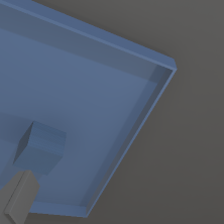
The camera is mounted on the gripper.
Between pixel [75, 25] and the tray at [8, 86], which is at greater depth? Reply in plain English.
the tray at [8, 86]
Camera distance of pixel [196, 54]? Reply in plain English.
Estimated at 31.1 cm.
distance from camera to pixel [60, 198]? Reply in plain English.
Roughly 47.8 cm.
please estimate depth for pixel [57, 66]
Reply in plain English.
The camera is 32.2 cm from pixel [57, 66].
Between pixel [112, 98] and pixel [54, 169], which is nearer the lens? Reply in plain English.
Pixel [112, 98] is closer.
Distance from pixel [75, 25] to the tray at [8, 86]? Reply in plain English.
I get 10.6 cm.
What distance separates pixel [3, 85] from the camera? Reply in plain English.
Close to 33.9 cm.
